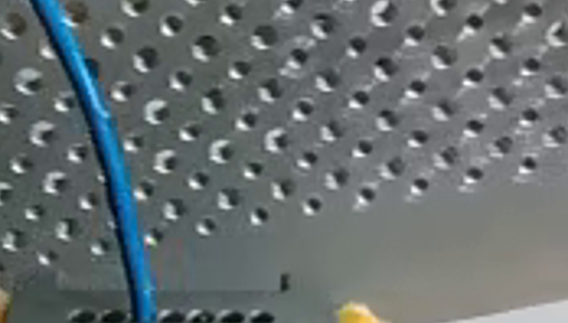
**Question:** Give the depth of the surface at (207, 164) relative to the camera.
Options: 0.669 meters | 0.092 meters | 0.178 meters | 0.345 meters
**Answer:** 0.345 meters

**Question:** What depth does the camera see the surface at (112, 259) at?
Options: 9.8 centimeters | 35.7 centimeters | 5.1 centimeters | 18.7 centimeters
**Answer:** 35.7 centimeters

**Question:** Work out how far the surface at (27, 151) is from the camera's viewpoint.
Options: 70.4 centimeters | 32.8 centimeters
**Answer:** 32.8 centimeters

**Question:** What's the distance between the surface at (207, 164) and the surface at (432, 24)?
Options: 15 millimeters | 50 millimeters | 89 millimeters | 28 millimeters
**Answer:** 89 millimeters

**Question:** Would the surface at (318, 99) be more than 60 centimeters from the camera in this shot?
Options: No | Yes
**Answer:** No

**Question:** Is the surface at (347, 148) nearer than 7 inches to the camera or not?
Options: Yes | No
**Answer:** No

